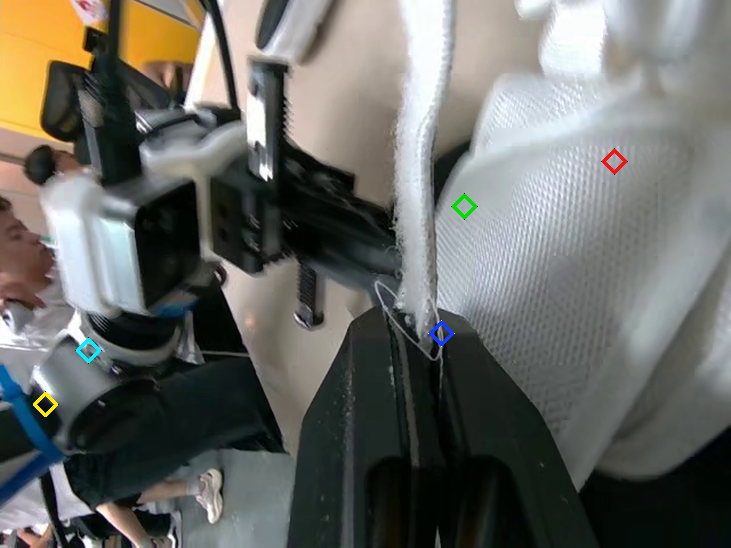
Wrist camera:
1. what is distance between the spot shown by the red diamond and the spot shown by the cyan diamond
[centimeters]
~29.5 centimetres
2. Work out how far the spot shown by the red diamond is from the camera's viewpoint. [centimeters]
~9.5 centimetres
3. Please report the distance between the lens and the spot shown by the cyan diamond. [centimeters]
~27.3 centimetres
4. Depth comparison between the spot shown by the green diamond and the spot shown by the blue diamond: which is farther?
the spot shown by the green diamond
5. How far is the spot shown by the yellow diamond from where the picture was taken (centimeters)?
~27.6 centimetres
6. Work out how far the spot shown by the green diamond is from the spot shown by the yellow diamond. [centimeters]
~28.6 centimetres
